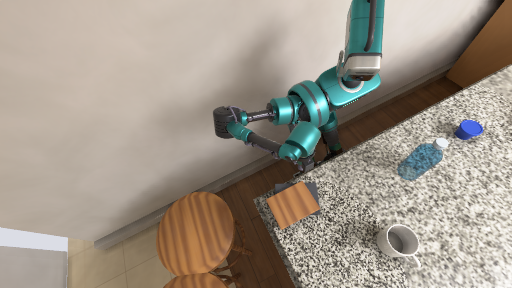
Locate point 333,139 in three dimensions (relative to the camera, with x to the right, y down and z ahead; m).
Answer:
(0.476, -0.028, 1.312)

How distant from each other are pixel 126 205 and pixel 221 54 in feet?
4.141

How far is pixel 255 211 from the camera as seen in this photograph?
1.725 m

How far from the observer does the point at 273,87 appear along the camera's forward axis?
1259mm

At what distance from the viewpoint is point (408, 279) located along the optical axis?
648 millimetres

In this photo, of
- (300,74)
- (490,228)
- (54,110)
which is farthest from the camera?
(300,74)

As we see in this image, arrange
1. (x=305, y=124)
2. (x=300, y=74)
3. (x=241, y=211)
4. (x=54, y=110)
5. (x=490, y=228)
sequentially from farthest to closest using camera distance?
(x=241, y=211) → (x=300, y=74) → (x=54, y=110) → (x=490, y=228) → (x=305, y=124)

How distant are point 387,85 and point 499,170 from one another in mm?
1306

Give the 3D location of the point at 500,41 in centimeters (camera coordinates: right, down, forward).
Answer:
(186.3, -78.1, 162.6)

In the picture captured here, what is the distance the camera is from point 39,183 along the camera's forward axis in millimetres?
1042

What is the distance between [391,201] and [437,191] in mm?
165

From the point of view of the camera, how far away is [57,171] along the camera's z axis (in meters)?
1.036

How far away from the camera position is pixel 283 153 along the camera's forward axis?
539 mm

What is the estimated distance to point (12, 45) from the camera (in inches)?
24.79

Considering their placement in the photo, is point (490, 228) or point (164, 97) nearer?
point (490, 228)

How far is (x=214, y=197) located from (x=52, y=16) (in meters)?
0.908

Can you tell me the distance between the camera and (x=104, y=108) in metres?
0.900

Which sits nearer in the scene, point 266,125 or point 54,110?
point 54,110

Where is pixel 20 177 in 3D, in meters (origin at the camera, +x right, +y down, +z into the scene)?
(-1.072, 0.153, 0.972)

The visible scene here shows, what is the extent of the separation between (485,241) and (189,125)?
4.188 ft

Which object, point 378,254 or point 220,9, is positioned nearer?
point 378,254

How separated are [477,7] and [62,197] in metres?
3.028

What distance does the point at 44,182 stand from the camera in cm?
105.1
